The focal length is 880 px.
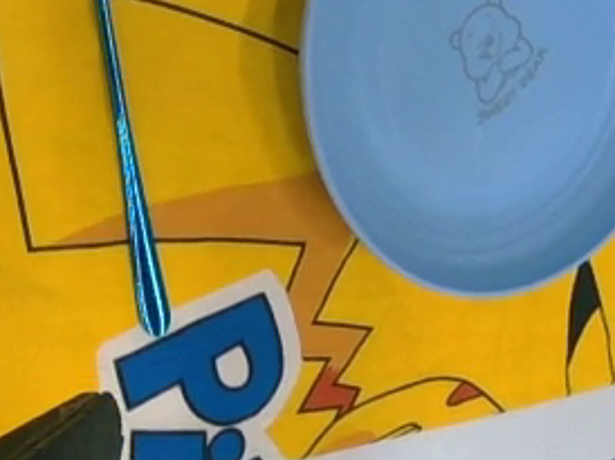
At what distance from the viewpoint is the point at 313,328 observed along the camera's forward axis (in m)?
0.364

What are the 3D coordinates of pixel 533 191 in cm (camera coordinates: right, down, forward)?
(10.3, -1.7, 39.5)

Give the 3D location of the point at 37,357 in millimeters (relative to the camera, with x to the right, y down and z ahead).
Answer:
(-95, 45, 312)

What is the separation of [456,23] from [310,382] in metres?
0.159

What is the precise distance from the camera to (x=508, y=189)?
388 millimetres

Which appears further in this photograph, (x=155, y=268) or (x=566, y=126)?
(x=566, y=126)

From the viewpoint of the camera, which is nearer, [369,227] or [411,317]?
[369,227]

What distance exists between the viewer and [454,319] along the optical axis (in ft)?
1.309

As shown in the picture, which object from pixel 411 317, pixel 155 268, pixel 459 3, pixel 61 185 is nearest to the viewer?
pixel 61 185

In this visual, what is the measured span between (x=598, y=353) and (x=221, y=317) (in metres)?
0.219

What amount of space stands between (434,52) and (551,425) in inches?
8.41

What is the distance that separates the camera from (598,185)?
401 millimetres

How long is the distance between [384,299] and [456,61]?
104 millimetres

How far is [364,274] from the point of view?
369 mm

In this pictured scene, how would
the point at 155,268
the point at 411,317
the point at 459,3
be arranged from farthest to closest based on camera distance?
the point at 411,317 → the point at 459,3 → the point at 155,268

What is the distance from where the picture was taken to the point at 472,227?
38.1 cm

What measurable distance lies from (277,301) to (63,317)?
0.084 metres

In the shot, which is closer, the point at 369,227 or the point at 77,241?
the point at 77,241

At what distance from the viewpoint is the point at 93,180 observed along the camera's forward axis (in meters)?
0.305

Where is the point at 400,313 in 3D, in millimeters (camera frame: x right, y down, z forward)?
(41, 37, 383)

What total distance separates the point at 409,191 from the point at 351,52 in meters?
0.064

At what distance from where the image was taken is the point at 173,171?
0.318 metres

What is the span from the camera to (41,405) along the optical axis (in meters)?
0.317
